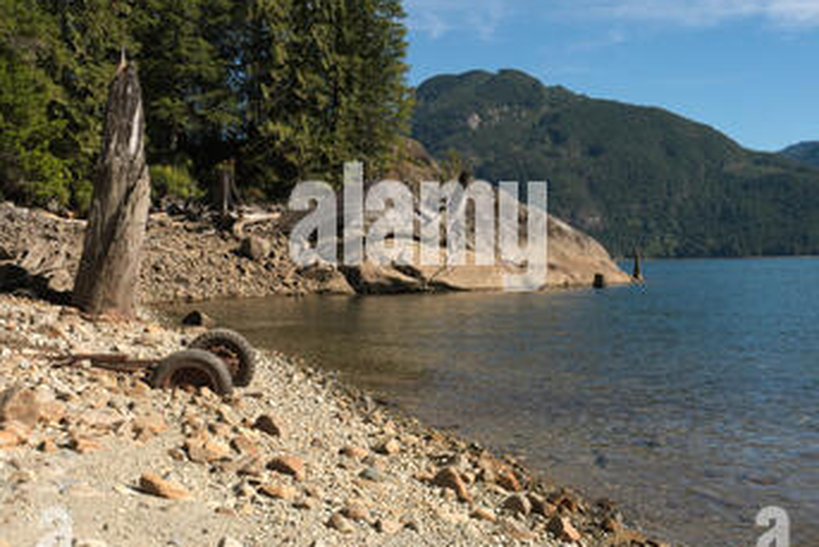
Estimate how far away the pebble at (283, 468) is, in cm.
633.6
